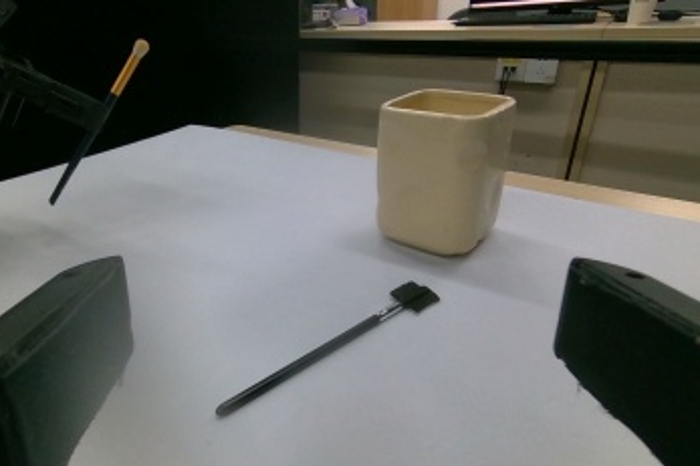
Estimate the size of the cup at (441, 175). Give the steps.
True size: about 13.4 cm
Edges: (434, 252), (449, 91)
Apparent size = sqrt((449 - 434)^2 + (252 - 91)^2) = 162 px
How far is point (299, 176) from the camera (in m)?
0.51
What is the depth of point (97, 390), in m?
0.07
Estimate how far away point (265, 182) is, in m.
0.50
